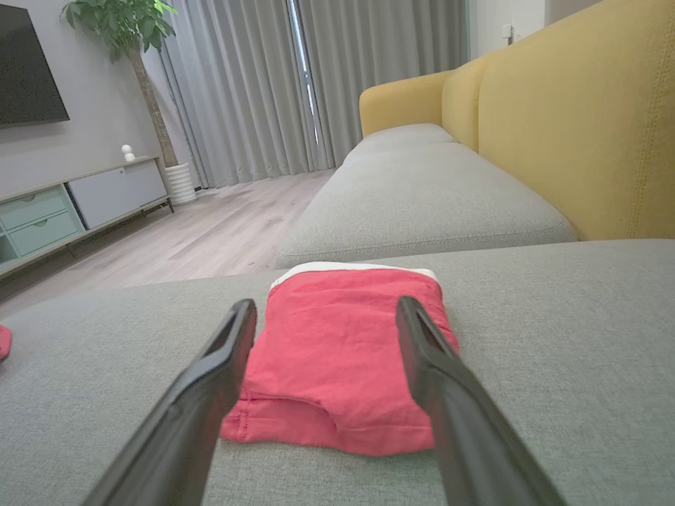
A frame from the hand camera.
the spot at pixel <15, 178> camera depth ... 209.6 centimetres
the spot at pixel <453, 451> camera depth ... 6.6 centimetres
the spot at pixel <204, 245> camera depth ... 197.7 centimetres
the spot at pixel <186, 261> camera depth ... 176.7 centimetres
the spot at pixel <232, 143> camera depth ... 386.2 centimetres
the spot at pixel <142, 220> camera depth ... 299.9 centimetres
